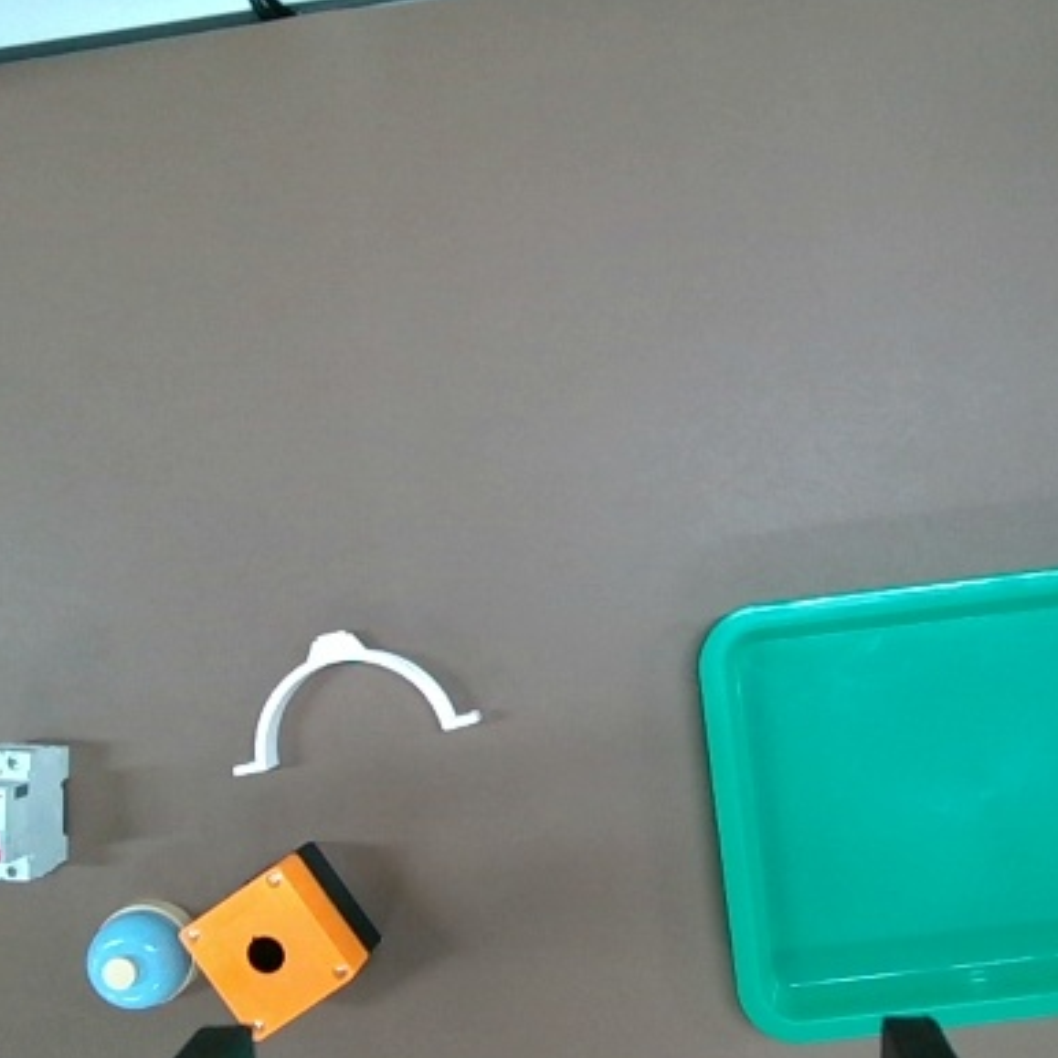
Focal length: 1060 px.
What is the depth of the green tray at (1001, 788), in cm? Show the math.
True span ≈ 26.1 cm
Edges: (977, 581), (1029, 1016)
Span in pixels = √((1029 - 977)² + (1016 - 581)²) = 438 px
Depth = focal length · true span / span in pixels = 1060 · 26.1 / 438 = 63.2 cm
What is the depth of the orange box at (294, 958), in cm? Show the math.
True span ≈ 7.9 cm
Edges: (242, 885), (324, 999)
Span in pixels = √((324 - 242)² + (999 - 885)²) = 140 px
Depth = focal length · true span / span in pixels = 1060 · 7.9 / 140 = 59.8 cm
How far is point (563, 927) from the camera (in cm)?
65.8
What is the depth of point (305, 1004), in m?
0.597
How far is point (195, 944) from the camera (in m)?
0.598
